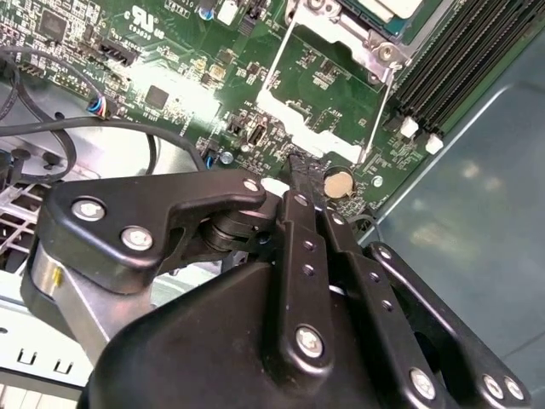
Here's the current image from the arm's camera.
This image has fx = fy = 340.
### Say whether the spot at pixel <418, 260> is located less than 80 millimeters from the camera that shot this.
nope

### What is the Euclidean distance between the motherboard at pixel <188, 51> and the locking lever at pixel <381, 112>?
approximately 113 millimeters

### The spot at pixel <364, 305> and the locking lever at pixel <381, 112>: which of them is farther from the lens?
the locking lever at pixel <381, 112>

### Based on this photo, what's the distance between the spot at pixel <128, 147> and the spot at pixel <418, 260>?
approximately 192 millimeters

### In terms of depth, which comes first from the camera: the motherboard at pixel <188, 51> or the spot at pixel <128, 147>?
the motherboard at pixel <188, 51>

